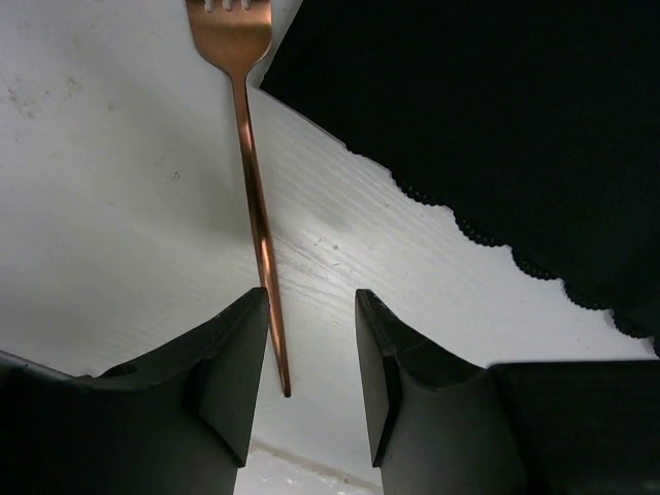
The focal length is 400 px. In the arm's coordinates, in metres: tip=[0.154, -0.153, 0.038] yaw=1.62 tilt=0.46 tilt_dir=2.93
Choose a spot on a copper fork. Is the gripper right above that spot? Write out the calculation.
Copper fork: at (232, 31)
Going straight down, the gripper lands at: (310, 260)
Gap right in the picture ≈ -0.024 m
Gap up in the picture ≈ 0.088 m
Picture right, in the arm's axes = (cos(yaw), sin(yaw)) = (cos(1.62), sin(1.62)) = (-0.049, 0.999)
Picture up, in the arm's axes = (-sin(yaw), cos(yaw)) = (-0.999, -0.049)
Move = gap right * picture right + gap up * picture up = -0.024 * (-0.049, 0.999) + 0.088 * (-0.999, -0.049) = (-0.087, -0.028) m
Target = tip + move = (0.154, -0.153) + (-0.087, -0.028) = (0.067, -0.181) m
Distance to move = sqrt((-0.087)^2 + (-0.028)^2) = 0.091 m
Lined up (within 0.02 m)? 0.091 >= 0.02, so no
